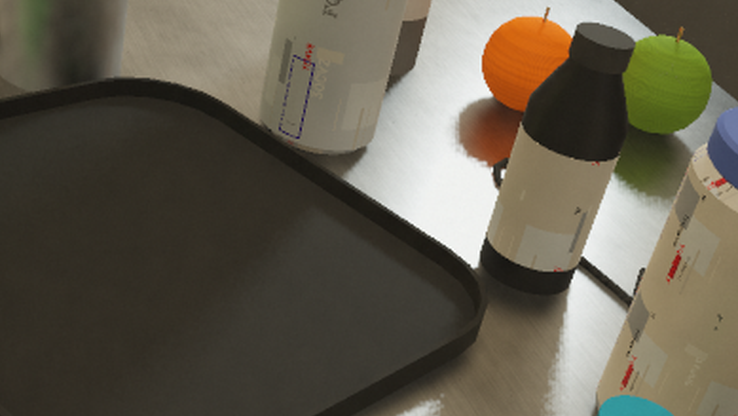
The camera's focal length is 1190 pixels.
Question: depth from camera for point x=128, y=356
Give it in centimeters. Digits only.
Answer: 50.3

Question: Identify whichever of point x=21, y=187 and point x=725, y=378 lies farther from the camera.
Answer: point x=21, y=187

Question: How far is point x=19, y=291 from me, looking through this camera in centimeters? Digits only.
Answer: 52.5

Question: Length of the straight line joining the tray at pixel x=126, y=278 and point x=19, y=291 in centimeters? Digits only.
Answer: 4.8

